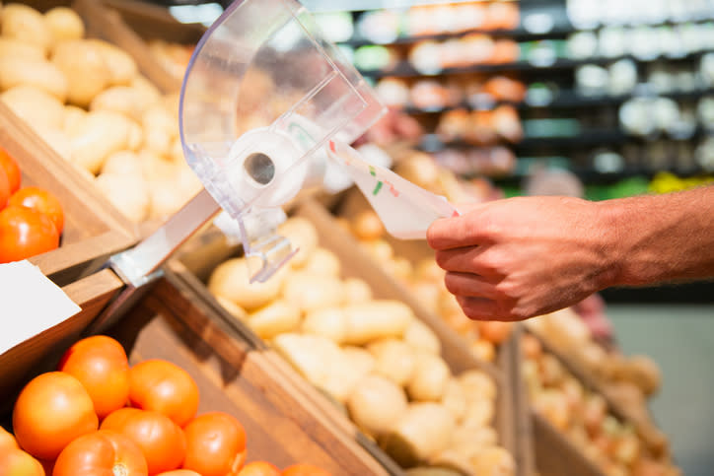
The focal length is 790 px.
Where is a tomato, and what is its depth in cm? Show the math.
Location: (52, 414)
Edges: (23, 448), (79, 381)
Apparent size = sqrt((79 - 23)**2 + (448 - 381)**2) = 87 px
True size ~ 7.2 cm
Distance = focal length * true size / apparent size = 790 * 7.2 / 87 = 65.4 cm
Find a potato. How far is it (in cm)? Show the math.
Location: (242, 286)
Edges: (211, 276), (277, 295)
Apparent size = sqrt((277 - 211)**2 + (295 - 276)**2) = 69 px
True size ~ 8.6 cm
Distance = focal length * true size / apparent size = 790 * 8.6 / 69 = 98.5 cm
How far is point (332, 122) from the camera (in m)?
0.694
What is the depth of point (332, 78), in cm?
68.9
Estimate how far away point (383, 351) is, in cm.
115.5
